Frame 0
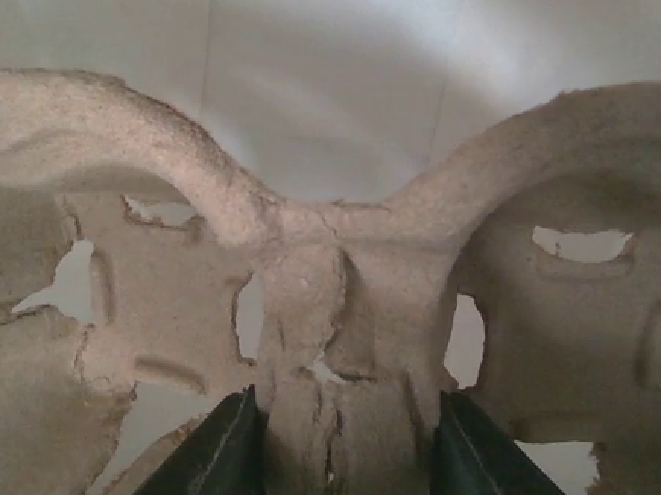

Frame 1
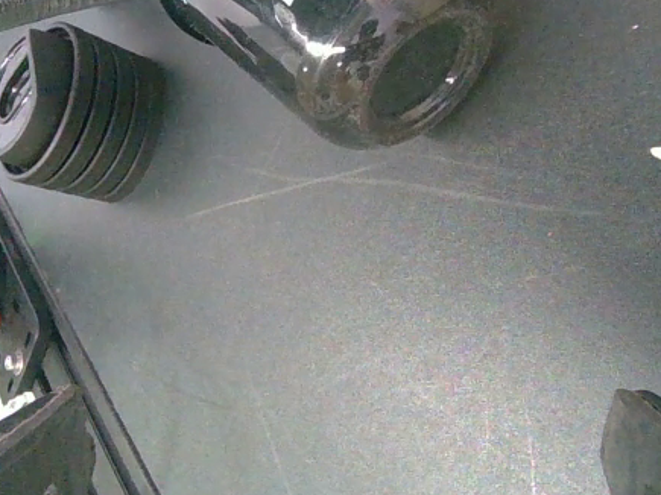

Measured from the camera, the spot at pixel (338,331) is 0.219 meters away.
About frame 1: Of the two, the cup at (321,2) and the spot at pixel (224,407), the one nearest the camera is the cup at (321,2).
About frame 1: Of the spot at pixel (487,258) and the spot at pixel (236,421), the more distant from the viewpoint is the spot at pixel (236,421).
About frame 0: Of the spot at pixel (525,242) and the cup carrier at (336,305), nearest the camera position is the cup carrier at (336,305).
